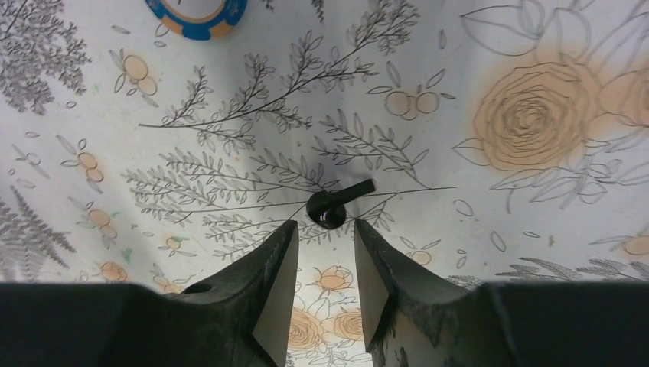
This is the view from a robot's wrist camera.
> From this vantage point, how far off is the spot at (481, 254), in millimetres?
The depth is 153 millimetres.
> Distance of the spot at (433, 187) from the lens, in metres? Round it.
Maybe 0.14 metres.
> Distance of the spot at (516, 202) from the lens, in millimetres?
136 millimetres or so.
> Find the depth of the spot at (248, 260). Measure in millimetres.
That's 98 millimetres.
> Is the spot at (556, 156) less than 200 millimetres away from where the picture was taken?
yes
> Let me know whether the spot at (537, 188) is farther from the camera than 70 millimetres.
yes
